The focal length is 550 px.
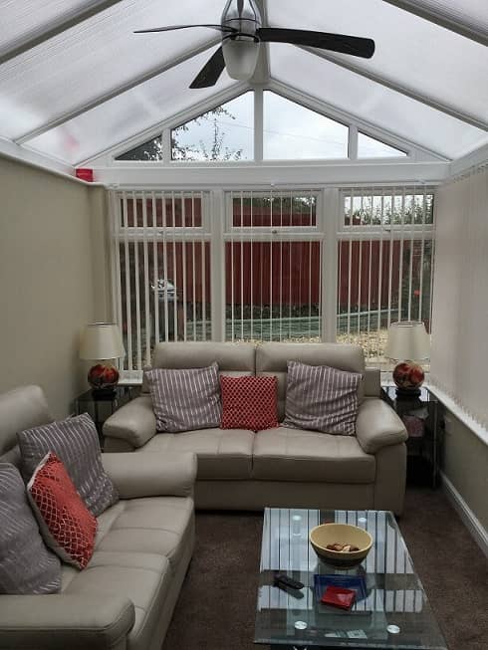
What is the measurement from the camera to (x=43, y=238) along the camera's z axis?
3.84 m

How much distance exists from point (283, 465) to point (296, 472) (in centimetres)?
9

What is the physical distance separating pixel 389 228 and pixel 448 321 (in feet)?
3.18

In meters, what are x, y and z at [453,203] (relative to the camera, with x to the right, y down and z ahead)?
(1.58, -0.92, 4.15)

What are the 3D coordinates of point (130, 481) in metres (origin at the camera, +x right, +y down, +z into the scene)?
(-0.59, 0.81, 2.86)

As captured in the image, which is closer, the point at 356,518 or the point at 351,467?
the point at 356,518

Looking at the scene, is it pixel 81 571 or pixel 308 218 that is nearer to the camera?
pixel 81 571

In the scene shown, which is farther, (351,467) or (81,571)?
(351,467)

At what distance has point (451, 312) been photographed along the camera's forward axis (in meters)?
4.13

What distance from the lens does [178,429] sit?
3936 millimetres

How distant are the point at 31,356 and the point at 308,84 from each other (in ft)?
9.64

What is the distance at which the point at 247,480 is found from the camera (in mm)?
3588

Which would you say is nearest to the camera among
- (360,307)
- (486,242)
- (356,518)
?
(356,518)

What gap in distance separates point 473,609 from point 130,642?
1.73 meters

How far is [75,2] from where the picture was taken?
2.50 meters

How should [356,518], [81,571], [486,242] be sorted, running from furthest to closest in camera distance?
1. [486,242]
2. [356,518]
3. [81,571]

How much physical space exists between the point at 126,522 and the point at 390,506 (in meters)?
1.78

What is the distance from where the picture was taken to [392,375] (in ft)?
14.3

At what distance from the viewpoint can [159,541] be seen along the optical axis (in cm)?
241

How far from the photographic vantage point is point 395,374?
4223 mm

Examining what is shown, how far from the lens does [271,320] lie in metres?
4.89

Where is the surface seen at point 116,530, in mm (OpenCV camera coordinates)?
(-588, 943, 2527)

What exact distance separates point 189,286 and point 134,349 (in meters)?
0.76
